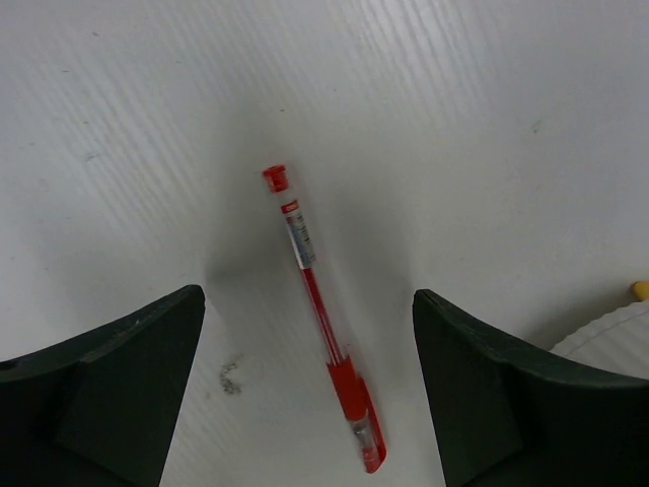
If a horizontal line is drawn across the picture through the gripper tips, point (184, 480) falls below it.
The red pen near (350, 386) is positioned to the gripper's right.
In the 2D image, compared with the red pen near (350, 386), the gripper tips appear higher.
